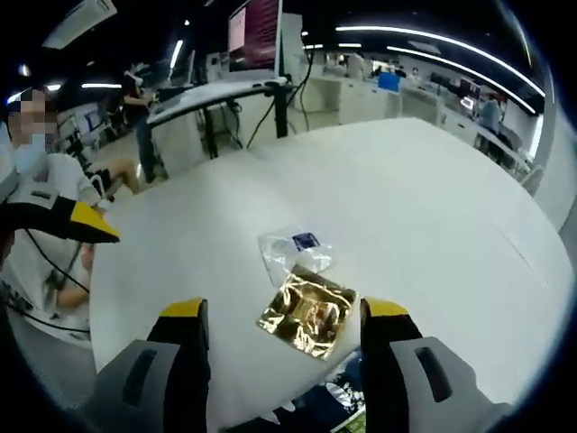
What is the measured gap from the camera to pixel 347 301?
0.142 m

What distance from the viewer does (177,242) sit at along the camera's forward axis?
19.7 cm

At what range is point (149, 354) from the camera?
1.78 inches

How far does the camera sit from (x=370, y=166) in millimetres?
298

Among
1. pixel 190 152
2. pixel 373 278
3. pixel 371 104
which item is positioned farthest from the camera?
pixel 371 104

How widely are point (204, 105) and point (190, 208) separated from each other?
17.9cm

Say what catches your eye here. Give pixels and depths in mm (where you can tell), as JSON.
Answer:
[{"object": "blue label", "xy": [306, 240], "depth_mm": 192}, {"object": "person", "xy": [67, 175]}]

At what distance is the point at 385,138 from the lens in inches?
15.87

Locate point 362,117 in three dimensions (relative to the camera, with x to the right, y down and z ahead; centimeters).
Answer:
(103.5, -133.6, 216.1)

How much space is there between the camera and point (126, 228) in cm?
21.8

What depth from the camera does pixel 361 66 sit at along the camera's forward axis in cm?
269.0

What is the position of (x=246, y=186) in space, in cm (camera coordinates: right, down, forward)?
(-5.6, -4.5, 26.9)

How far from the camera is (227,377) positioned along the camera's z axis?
10.0 centimetres

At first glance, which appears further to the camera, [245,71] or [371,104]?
[371,104]

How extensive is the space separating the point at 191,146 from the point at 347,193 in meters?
1.612

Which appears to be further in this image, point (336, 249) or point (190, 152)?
point (190, 152)

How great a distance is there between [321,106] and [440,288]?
11.608 feet

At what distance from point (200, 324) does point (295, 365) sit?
0.258ft
